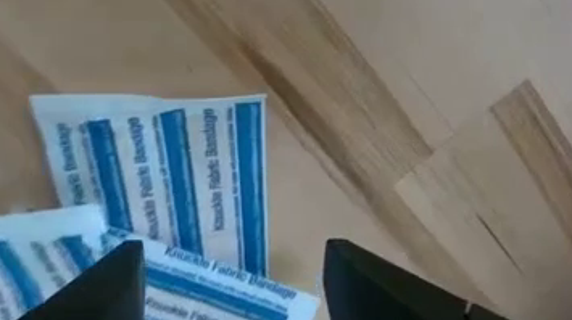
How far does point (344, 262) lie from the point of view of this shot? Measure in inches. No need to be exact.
around 4 in

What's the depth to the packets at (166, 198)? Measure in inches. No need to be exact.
around 5 in

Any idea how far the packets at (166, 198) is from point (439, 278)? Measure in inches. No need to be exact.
around 3 in

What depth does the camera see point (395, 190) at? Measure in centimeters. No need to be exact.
around 15 cm

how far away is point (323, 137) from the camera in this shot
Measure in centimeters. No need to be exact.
around 14 cm

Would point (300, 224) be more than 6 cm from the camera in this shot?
yes

